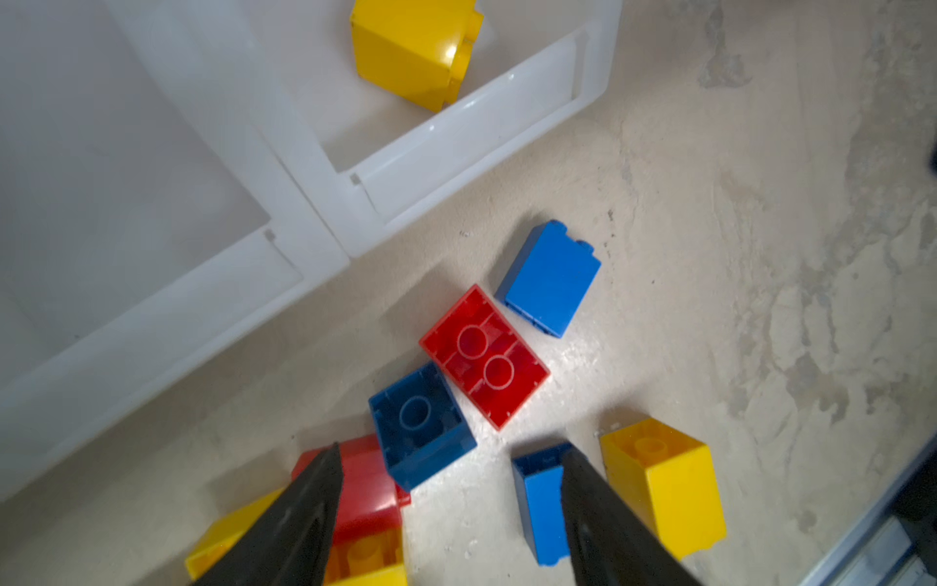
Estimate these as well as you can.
Question: How far must I push the gripper forward so the fingertips line up with the yellow brick located at (659, 465) (centimetres)?
Answer: 2.8 centimetres

Question: Teleop check — nudging the hand 9 centimetres forward, would it still be short of the blue brick located at (538, 469)?
Answer: no

Question: In which lateral direction, left or right, does the red lego located at (473, 343) sit relative to the gripper?
Answer: right

Question: What's the lateral misalignment of the blue lego located at (424, 434) relative to the jaws (centimetres)?
Answer: 1.0 centimetres left

Question: Is the arm lined up on the blue brick located at (538, 469), give or take 3.1 centimetres?
Answer: no

